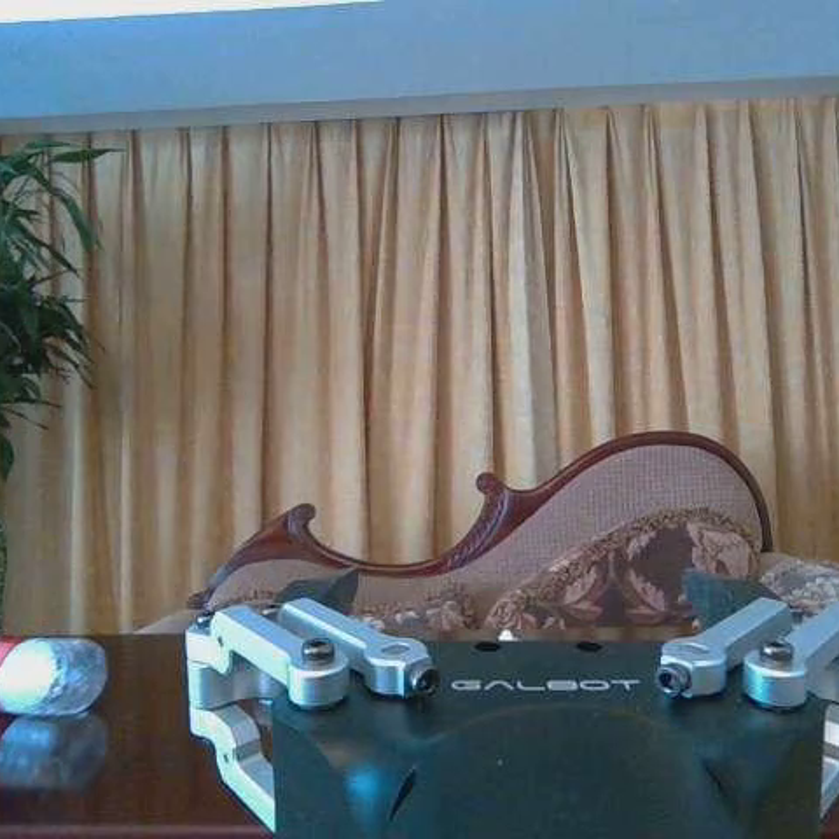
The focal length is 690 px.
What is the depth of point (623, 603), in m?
1.704
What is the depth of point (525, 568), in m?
1.944
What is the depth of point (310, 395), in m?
2.652
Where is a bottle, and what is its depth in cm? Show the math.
Pixel: (16, 675)
Edges: (22, 638), (22, 715)
Apparent size = 715 - 638 = 77 px
True size ≈ 6.7 cm
Depth = focal length · true size / apparent size = 690 · 6.7 / 77 = 60.0 cm
